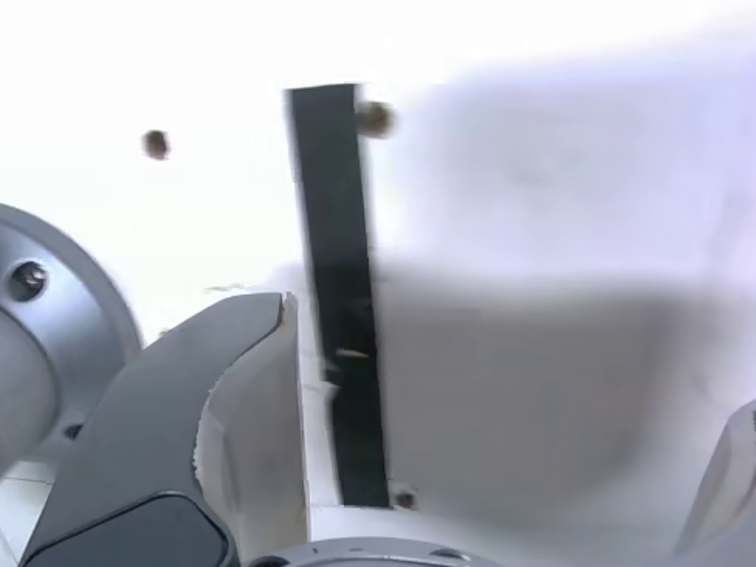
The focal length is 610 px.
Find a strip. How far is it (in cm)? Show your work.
Position in the image: (341, 295)
Opposite edges: (315, 299), (372, 295)
Size in pixels = √((372 − 315)² + (299 − 295)²) = 57 px
True size ≈ 1.8 cm
Depth = focal length × true size ÷ size in pixels = 610 × 1.8 ÷ 57 = 19.3 cm
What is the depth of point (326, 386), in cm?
21.1
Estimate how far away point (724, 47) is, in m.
0.137
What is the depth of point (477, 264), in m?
0.176
